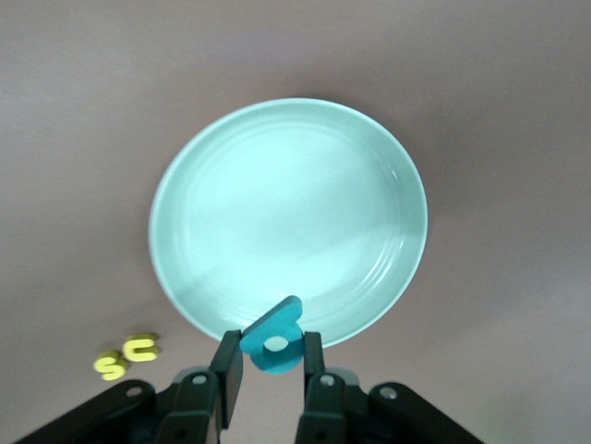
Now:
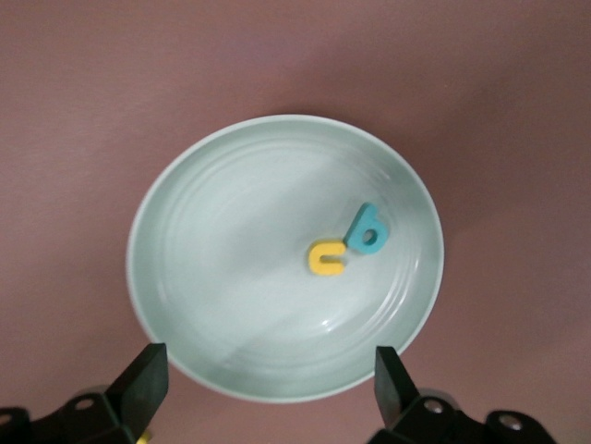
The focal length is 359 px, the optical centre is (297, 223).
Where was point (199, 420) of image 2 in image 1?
[175, 368]
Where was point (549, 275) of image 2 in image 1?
[499, 275]
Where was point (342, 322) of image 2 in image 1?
[324, 292]
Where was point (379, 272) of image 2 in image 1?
[364, 252]
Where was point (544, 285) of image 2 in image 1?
[493, 283]
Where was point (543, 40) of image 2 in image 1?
[530, 78]
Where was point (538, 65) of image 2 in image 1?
[523, 98]
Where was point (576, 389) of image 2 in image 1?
[500, 374]
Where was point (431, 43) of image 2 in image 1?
[445, 61]
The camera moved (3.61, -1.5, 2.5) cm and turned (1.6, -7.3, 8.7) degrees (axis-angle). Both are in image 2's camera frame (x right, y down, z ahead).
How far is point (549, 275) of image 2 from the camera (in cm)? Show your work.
Same point in image 1: (499, 275)
Lens distortion: small
With the camera's turn undone = (499, 275) rotated by (-1.6, 7.3, -8.7) degrees = (572, 253)
Parallax in x = 572 − 549 = 23 px
Pixels from centre = 572 − 297 = 275 px
Depth = (focal length × move right − pixels from centre × move ahead) ÷ parallax = (359 × 3.61 − 275 × 2.5) ÷ 23 = (1295.99 − 687.5) ÷ 23 = 608.49 ÷ 23 = 26.5 cm
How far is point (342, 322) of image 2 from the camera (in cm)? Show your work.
Same point in image 1: (324, 292)
Lens distortion: small
With the camera's turn undone = (324, 292) rotated by (-1.6, 7.3, -8.7) degrees = (382, 295)
Parallax in x = 382 − 342 = 40 px
Pixels from centre = 382 − 297 = 85 px
Depth = (focal length × move right − pixels from centre × move ahead) ÷ parallax = (359 × 3.61 − 85 × 2.5) ÷ 40 = (1295.99 − 212.5) ÷ 40 = 1083.49 ÷ 40 = 27.1 cm
